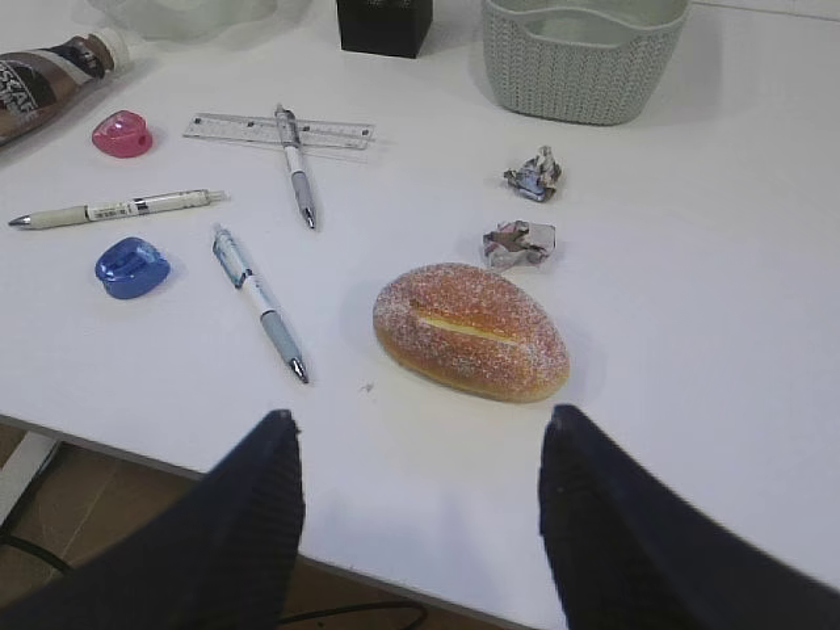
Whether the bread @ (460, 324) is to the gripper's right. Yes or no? Yes.
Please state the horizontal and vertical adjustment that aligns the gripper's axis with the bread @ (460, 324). Right by 2.7 cm; down by 8.3 cm.
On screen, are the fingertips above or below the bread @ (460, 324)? Below.
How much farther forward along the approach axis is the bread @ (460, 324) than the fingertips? ~20.0 cm.
